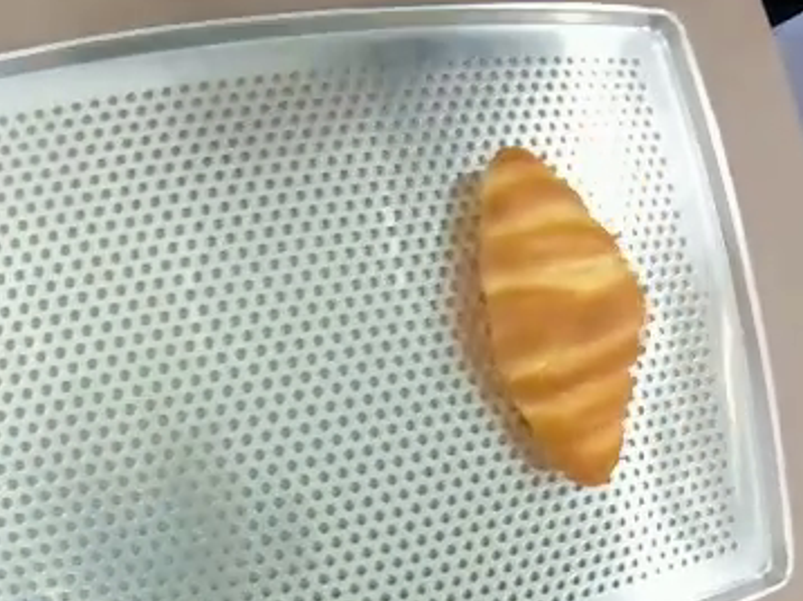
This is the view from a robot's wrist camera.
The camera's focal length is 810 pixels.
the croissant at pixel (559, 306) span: 13.7 centimetres
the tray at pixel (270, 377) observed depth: 33.1 centimetres
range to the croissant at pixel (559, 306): 30.5 centimetres
